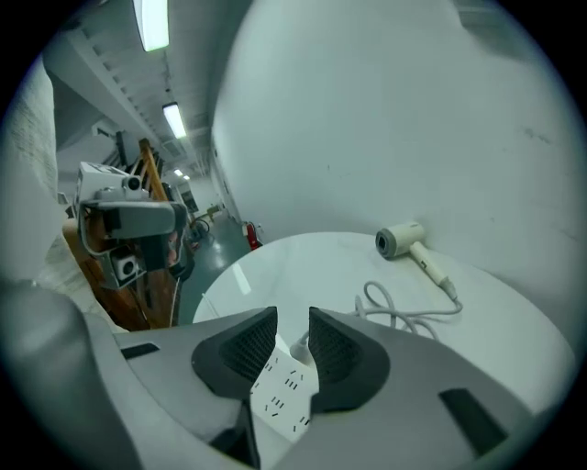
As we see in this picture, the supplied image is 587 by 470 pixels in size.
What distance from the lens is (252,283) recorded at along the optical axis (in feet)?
1.178

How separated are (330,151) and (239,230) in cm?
262.8

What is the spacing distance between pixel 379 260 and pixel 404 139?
1.010ft

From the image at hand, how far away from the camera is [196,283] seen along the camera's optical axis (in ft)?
5.134

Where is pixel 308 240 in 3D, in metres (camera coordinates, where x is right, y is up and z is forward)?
(0.049, -0.015, 0.474)

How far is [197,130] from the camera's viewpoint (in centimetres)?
204.6

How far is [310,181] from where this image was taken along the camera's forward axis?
60.7 cm

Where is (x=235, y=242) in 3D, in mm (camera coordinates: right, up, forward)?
(-1034, -110, 2305)

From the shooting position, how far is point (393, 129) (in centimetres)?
24.8

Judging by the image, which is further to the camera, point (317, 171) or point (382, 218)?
point (317, 171)

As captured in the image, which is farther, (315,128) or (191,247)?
(191,247)

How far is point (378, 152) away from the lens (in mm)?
313

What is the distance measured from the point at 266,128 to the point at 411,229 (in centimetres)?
90.0

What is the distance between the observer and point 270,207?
3.849 feet

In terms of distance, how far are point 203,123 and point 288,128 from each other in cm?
287.0

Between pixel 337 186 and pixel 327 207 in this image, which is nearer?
pixel 337 186

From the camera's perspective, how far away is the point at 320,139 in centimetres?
45.2
